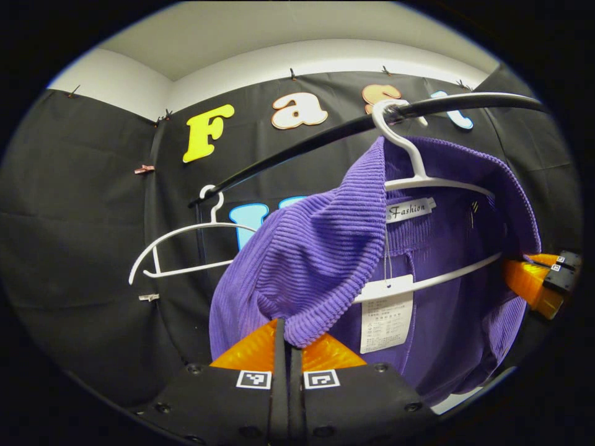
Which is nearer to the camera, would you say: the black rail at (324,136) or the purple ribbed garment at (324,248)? purple ribbed garment
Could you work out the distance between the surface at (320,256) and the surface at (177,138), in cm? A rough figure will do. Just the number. 111
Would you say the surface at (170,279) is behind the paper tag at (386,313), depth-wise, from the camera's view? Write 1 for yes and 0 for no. 1
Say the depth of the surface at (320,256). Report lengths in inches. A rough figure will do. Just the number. 4
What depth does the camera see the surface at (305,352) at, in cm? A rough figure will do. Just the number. 9
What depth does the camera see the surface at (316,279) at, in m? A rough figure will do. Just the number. 0.11
